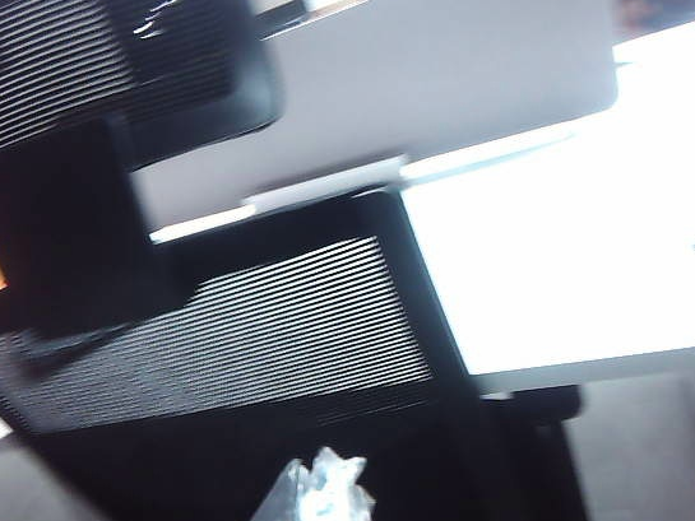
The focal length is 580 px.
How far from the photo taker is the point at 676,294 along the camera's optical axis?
0.536 m

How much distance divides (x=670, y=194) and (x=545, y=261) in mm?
194

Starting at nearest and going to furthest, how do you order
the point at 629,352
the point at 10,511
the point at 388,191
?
the point at 388,191, the point at 629,352, the point at 10,511

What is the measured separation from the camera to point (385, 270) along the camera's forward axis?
42.0 cm

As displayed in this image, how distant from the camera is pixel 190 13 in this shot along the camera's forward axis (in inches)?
15.51

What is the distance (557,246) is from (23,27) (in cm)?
58.0

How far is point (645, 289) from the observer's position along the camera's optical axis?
0.561 meters

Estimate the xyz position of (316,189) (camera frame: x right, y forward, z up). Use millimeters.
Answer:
(-63, 1196, 148)

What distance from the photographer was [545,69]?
3.377 feet

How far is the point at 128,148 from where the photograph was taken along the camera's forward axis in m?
0.386

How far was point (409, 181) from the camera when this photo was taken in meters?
1.137

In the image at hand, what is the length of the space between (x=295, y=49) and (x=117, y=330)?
785mm

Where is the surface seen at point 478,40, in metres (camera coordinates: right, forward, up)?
(0.236, 1.027, 0.396)

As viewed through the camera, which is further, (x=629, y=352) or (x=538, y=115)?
(x=538, y=115)

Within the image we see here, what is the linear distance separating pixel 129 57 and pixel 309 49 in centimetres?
75.3

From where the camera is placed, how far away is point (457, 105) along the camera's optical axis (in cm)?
109.7

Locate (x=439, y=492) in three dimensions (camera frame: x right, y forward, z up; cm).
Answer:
(8.6, 54.7, -21.6)

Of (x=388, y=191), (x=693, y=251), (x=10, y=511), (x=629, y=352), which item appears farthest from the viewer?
(x=10, y=511)

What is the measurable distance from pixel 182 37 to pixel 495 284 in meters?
0.432

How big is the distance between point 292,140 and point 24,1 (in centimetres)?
83.5

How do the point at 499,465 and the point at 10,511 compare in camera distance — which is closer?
the point at 499,465

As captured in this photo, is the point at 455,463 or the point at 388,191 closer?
the point at 388,191

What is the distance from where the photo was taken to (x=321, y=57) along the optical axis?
1.105m
